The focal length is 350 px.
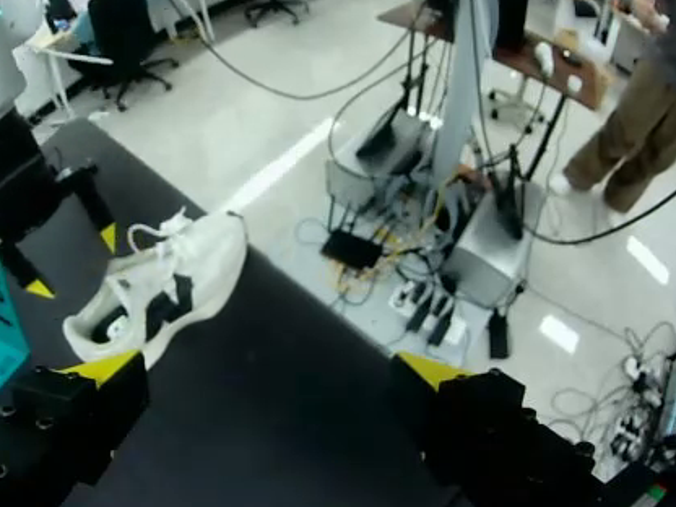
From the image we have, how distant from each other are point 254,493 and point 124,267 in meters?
0.32

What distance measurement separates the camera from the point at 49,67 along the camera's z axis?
1.83m

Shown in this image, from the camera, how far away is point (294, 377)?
39.9 cm

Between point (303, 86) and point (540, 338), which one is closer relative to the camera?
point (540, 338)

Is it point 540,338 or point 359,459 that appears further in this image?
point 540,338

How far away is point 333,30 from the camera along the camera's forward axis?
8.389 feet

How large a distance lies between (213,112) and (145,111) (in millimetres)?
575

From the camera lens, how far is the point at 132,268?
1.166 feet

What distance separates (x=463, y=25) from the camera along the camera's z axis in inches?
24.22

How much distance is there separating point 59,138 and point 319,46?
226.1cm

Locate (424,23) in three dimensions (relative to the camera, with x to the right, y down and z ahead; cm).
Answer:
(34.2, -77.2, 97.2)

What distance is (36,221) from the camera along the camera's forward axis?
0.619ft

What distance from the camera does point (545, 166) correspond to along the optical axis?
65.57 inches

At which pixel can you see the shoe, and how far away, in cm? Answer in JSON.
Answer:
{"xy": [164, 290], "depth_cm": 37.0}

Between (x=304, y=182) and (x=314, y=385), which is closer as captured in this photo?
(x=314, y=385)

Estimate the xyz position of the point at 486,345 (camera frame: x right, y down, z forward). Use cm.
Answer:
(55.4, 33.7, 114.8)

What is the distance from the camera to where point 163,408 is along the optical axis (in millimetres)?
365

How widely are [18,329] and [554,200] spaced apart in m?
2.09
